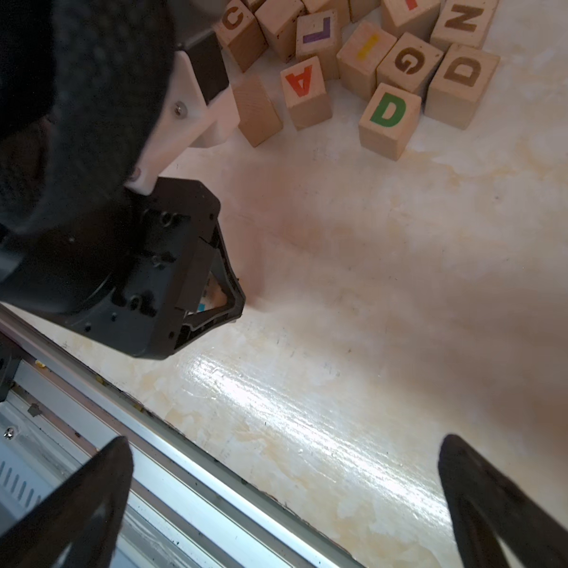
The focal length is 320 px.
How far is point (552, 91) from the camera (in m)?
0.205
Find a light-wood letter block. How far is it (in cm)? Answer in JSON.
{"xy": [458, 85], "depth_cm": 19.3}
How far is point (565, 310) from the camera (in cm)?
18.7
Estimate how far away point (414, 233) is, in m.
0.218
